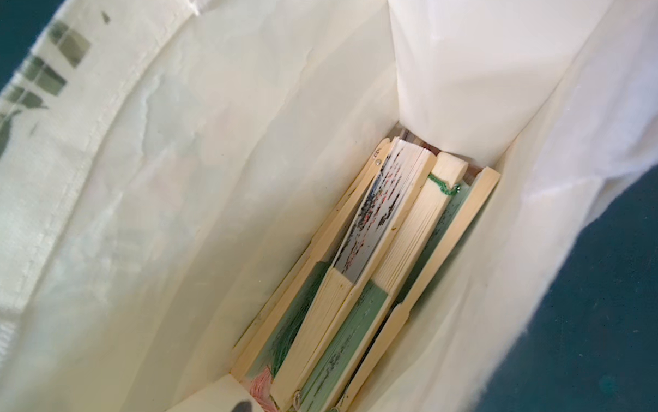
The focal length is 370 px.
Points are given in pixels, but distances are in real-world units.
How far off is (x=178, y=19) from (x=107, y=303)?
0.103 m

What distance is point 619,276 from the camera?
283mm

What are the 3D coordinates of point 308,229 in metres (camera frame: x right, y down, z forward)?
(-0.015, 0.017, 0.275)

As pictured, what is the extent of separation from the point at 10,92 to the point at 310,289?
0.219m

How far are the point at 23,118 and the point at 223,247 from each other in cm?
11.0

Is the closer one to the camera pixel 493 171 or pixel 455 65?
pixel 455 65

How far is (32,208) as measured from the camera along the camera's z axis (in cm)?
10.9

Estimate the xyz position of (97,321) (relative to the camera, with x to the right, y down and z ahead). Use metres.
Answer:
(-0.092, 0.043, 0.144)

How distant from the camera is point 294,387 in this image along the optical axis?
27.2cm

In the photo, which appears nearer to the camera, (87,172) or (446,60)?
(87,172)

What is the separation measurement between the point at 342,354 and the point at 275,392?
58 millimetres

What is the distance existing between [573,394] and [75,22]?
36.0 centimetres

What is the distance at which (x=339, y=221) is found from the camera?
0.942 ft

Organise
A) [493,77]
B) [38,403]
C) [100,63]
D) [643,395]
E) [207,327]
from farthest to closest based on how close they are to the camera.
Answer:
1. [643,395]
2. [207,327]
3. [493,77]
4. [38,403]
5. [100,63]

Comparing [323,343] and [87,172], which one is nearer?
[87,172]

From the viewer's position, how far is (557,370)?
28.1cm

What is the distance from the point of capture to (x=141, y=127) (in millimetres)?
126

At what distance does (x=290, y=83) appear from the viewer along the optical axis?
0.574 feet

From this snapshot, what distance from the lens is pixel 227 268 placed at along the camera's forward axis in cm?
21.0

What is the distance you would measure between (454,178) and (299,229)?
0.390ft

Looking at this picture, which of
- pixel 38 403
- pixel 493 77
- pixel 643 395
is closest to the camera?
pixel 38 403

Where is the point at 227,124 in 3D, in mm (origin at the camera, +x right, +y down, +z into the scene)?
(-43, -32, 158)

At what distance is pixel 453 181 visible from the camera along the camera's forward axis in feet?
0.890
